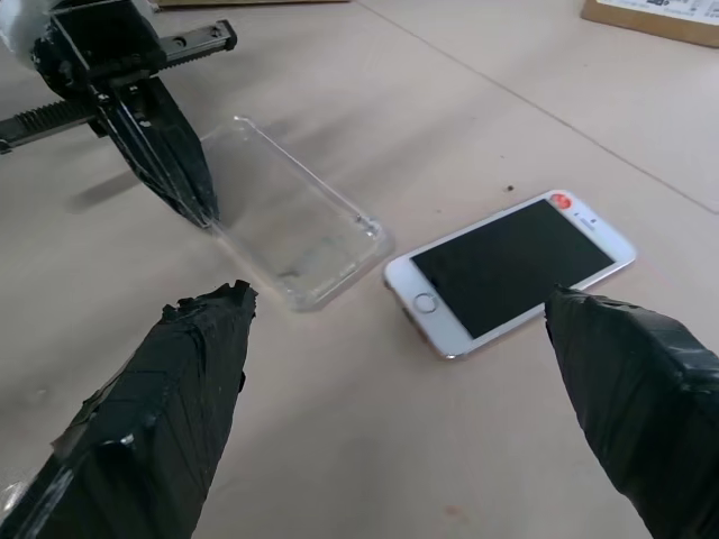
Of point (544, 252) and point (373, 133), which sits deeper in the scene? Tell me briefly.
Probably point (373, 133).

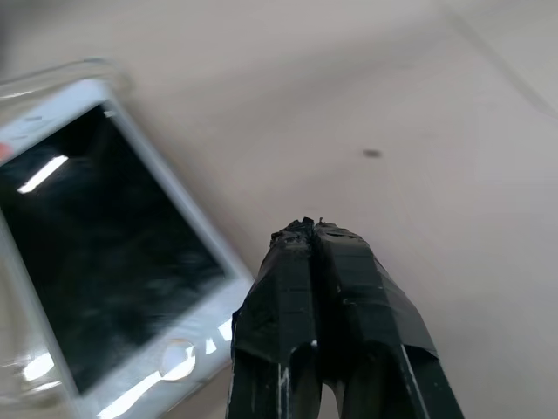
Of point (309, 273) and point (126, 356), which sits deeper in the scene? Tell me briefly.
Probably point (126, 356).

